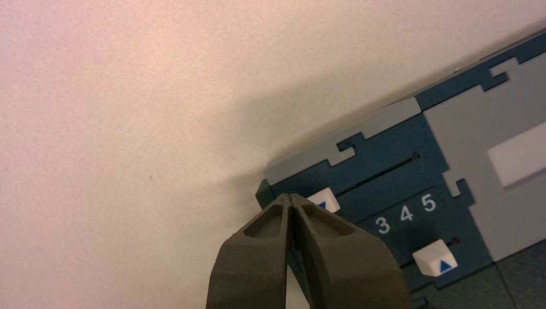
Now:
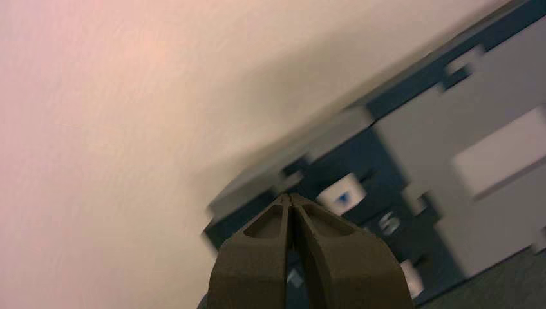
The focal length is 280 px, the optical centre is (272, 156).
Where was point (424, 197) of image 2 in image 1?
[462, 181]
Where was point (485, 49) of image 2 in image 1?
[521, 59]
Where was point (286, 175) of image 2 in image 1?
[338, 150]
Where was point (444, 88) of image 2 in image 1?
[483, 90]
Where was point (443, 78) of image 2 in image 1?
[486, 80]
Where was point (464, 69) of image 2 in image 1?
[504, 74]
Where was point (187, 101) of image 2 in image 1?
[234, 88]
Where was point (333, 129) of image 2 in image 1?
[386, 113]
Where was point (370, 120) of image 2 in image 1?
[418, 110]
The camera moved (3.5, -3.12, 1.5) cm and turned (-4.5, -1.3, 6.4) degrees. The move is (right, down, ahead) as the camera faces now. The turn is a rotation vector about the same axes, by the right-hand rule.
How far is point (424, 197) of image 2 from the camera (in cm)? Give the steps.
In image 1: (462, 181)
Lens distortion: small
With the camera's turn undone = (462, 181) rotated by (4.5, 1.3, -6.4) degrees = (472, 137)
Parallax in y = 137 - 197 = -60 px
Pixels from centre = 137 - 156 = -19 px
Depth = (focal length × move down - pixels from centre × move ahead) / parallax = (280 × (-3.12) - (-19) × 1.5) / (-60) = (-873.6 - (-28.5)) / (-60) = -845.1 / (-60) = 14.1 cm
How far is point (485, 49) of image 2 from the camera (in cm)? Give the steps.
In image 1: (521, 59)
Lens distortion: small
With the camera's turn undone = (521, 59) rotated by (4.5, 1.3, -6.4) degrees = (527, 2)
Parallax in y = 2 - 49 = -47 px
Pixels from centre = 2 - 156 = -154 px
Depth = (focal length × move down - pixels from centre × move ahead) / parallax = (280 × (-3.12) - (-154) × 1.5) / (-47) = (-873.6 - (-231)) / (-47) = -642.6 / (-47) = 13.7 cm
